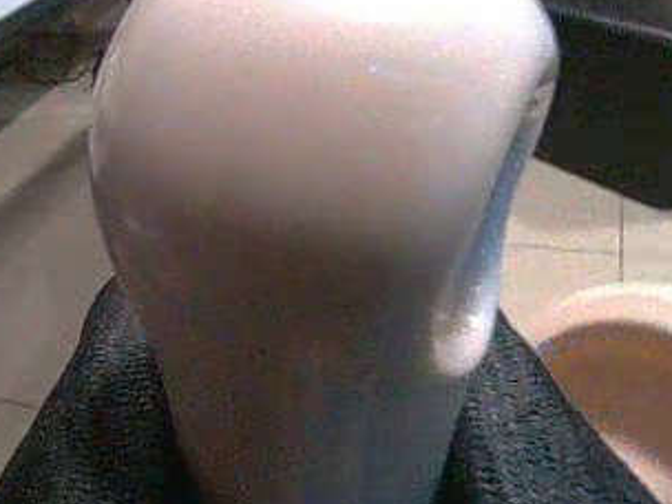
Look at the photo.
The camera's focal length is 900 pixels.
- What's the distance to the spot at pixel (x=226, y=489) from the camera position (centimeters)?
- About 6.0 cm from the camera.
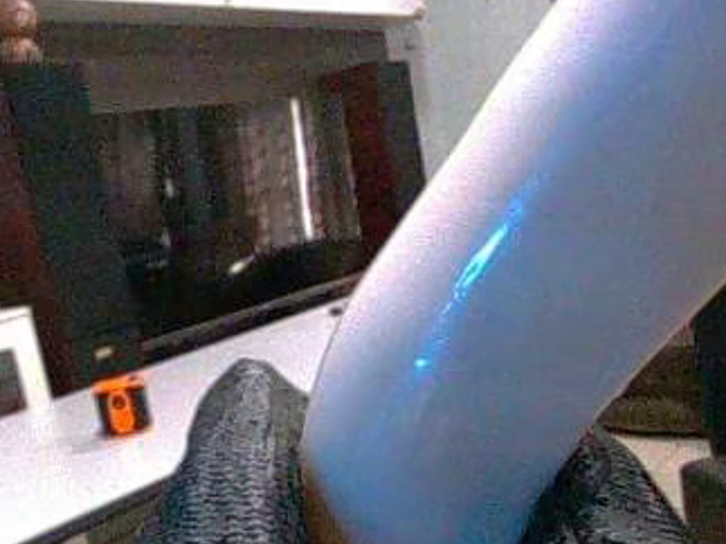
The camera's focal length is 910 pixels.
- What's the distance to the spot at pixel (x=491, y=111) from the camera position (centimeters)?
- About 7.6 cm from the camera.
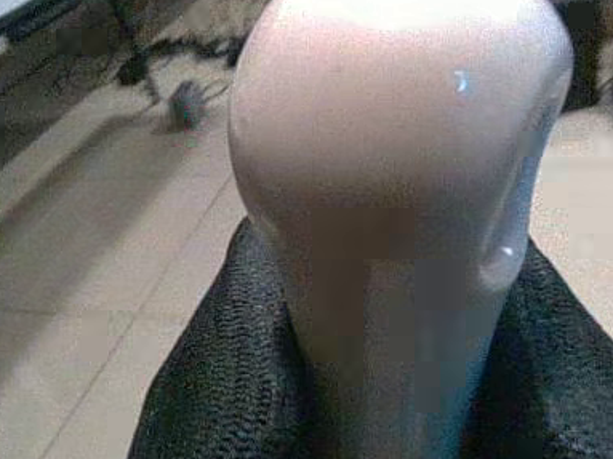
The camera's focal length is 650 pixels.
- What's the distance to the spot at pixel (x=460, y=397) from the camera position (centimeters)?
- About 6.6 cm from the camera.
